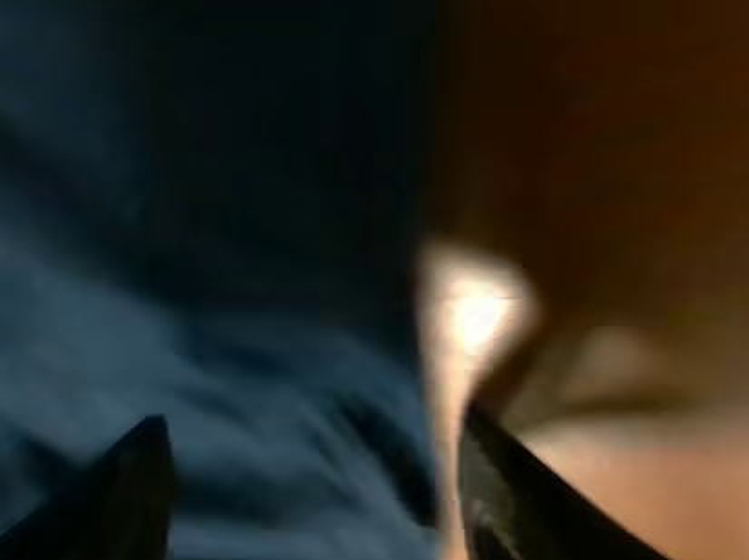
tcp to the cloth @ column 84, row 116 along the approach axis, how far
1.6 cm
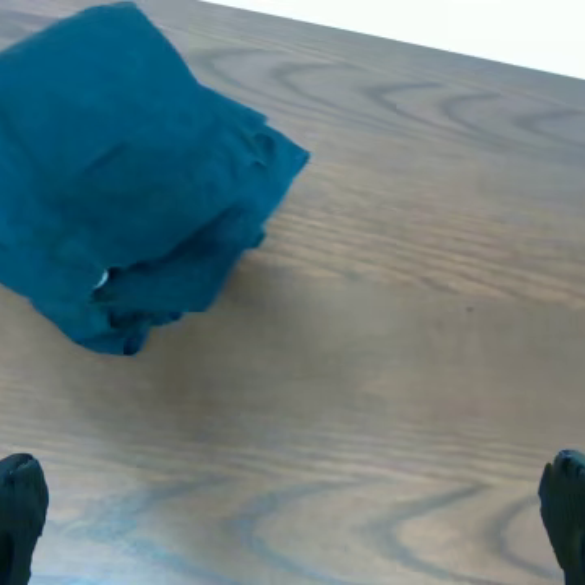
tcp to the cloth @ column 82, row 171 along the approach axis, how far
[1] 65.3 cm
[2] 33.5 cm
2
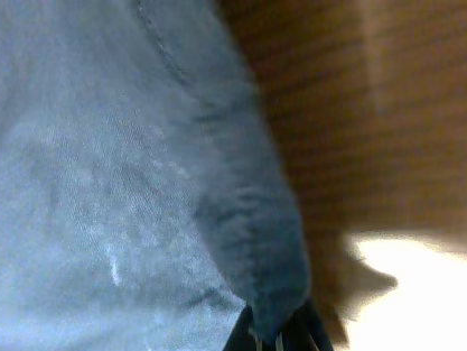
tcp to the cloth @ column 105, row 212 along the approach axis, how far
[1] 2.5 cm
[2] 4.0 cm
2
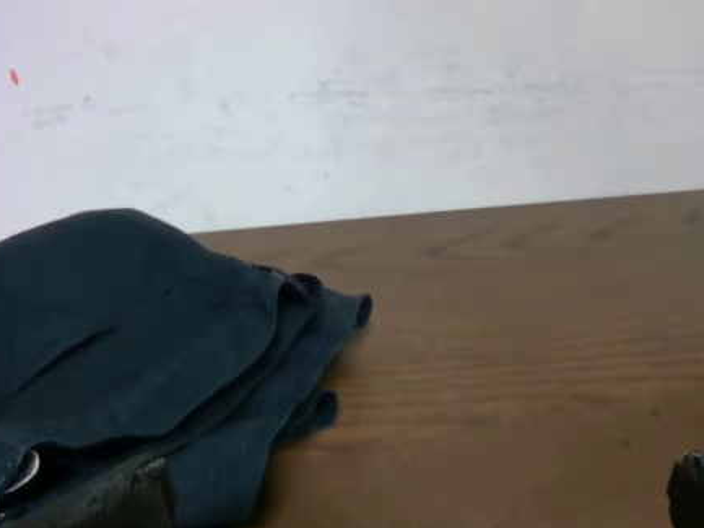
tcp to the cloth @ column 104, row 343 along the approach axis, how far
[1] 18.5 cm
[2] 74.7 cm
[3] 37.1 cm
[4] 150.2 cm
1
